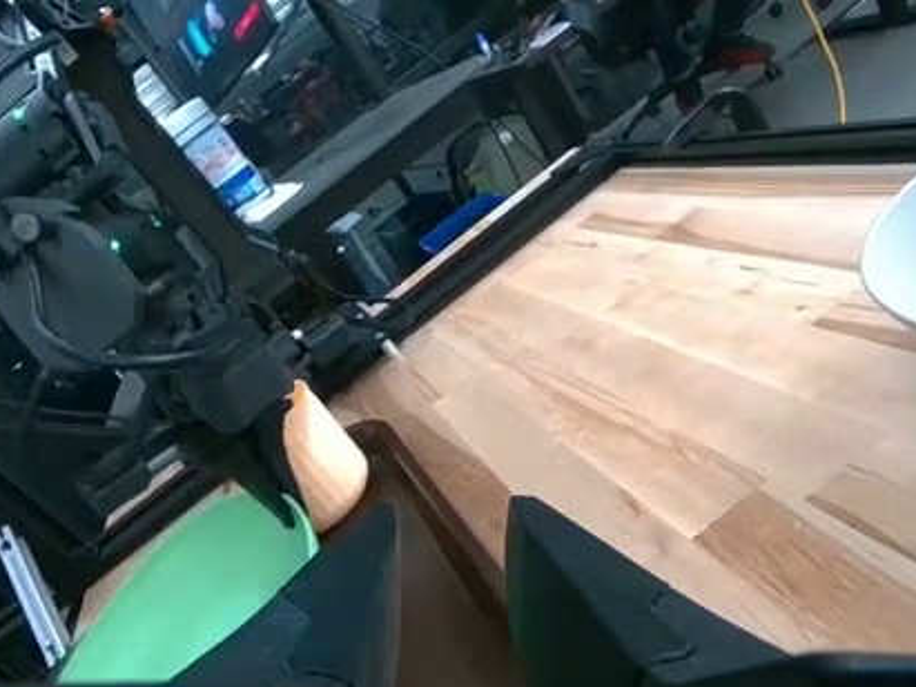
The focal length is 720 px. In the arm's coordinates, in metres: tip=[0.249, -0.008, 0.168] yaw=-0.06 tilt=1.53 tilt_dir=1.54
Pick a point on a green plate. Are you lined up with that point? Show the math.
Green plate: pixel (228, 556)
Spot straight below the gripper: below the picture
Gap right in the picture ≈ -0.233 m
Gap up in the picture ≈ 0.320 m
Picture right, in the arm's axes = (cos(yaw), sin(yaw)) = (cos(-0.06), sin(-0.06)) = (0.998, -0.060)
Picture up, in the arm's axes = (-sin(yaw), cos(yaw)) = (0.060, 0.998)
Move = gap right · picture right + gap up · picture up = -0.233 · (0.998, -0.060) + 0.320 · (0.060, 0.998) = (-0.213, 0.333) m
Target = tip + move = (0.249, -0.008) + (-0.213, 0.333) = (0.036, 0.325) m
Length of the move = √((-0.213)² + 0.333²) = 0.395 m
Lined up (within 0.02 m)? 0.395 ≥ 0.02, so no
